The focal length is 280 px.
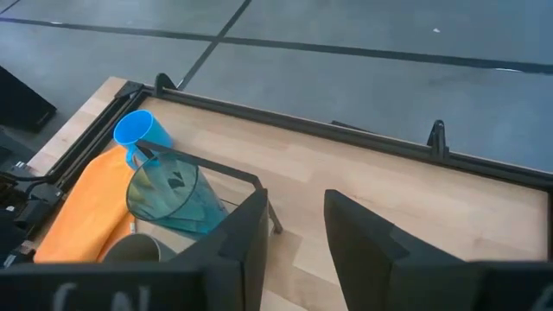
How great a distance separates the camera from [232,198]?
527mm

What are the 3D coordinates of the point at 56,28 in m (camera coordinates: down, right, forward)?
(-1.459, -2.511, 3.199)

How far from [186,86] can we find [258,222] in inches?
88.63

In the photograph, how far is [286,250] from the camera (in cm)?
45.5

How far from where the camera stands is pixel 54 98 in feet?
7.874

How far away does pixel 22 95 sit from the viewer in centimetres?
206.4

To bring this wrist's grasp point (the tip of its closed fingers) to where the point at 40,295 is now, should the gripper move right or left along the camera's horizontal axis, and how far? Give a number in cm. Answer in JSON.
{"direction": "left", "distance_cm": 4.0}

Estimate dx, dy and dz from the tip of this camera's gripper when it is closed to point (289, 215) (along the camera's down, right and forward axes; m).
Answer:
(0.085, 0.012, 0.377)

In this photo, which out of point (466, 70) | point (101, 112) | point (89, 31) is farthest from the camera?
point (89, 31)

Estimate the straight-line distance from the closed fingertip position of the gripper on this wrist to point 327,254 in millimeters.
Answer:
362

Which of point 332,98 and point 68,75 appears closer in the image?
point 332,98

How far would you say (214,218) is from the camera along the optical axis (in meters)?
0.379

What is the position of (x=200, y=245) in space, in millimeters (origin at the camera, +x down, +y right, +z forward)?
(20, -17, 62)

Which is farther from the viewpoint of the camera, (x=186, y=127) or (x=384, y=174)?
(x=186, y=127)

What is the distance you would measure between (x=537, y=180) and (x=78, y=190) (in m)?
0.843

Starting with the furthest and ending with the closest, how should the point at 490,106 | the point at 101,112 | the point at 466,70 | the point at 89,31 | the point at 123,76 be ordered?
the point at 89,31, the point at 123,76, the point at 466,70, the point at 490,106, the point at 101,112

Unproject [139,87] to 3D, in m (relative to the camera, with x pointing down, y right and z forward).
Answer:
(-0.180, -0.361, 0.744)

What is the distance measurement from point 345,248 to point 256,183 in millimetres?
253

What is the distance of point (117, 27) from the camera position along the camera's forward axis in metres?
2.920

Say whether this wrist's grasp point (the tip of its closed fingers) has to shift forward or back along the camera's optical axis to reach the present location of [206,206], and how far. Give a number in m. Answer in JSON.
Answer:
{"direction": "forward", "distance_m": 0.242}

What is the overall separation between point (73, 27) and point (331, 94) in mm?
3175

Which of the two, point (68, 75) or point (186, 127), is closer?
point (186, 127)

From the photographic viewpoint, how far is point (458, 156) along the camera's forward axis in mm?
464

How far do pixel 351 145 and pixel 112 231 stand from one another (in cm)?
47.6

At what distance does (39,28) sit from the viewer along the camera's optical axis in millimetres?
3277

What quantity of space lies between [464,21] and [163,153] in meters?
2.278

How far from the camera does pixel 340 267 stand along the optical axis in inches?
3.52
